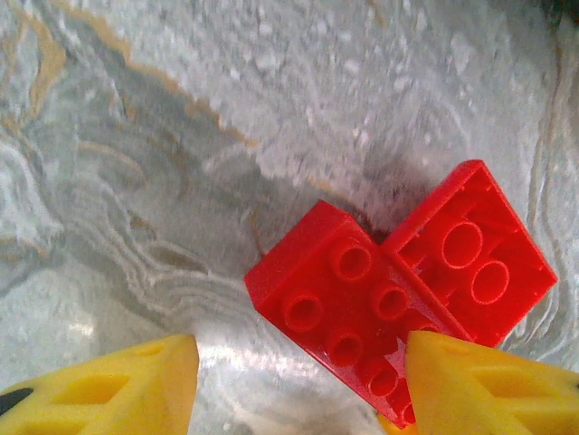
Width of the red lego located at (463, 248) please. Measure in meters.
I'd estimate 0.031 meters.
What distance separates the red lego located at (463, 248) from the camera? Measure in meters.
Its depth is about 0.095 meters.
